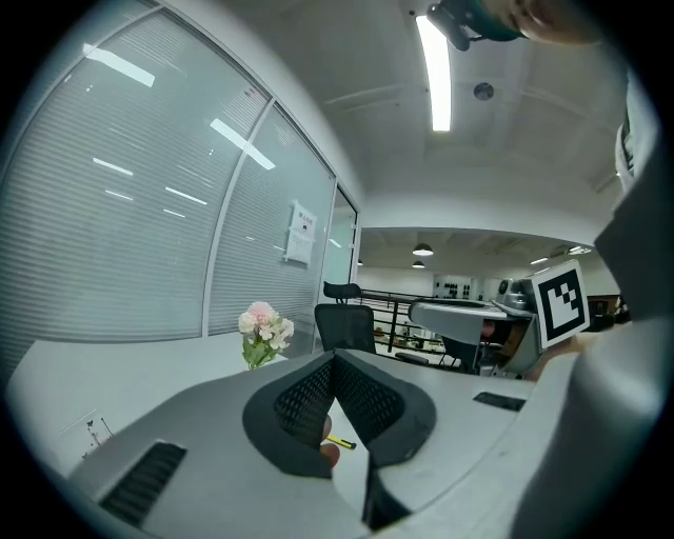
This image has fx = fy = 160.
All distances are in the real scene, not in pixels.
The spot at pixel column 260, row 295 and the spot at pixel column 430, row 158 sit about 3.49 metres from each other.
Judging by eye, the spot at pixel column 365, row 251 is 4.91 metres from the camera.
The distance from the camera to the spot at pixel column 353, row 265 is 2.59 metres.
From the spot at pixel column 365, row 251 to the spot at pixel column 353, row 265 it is 2.46 metres.
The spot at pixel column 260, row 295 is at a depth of 1.00 metres.
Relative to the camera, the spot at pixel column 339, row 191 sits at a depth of 2.06 metres.
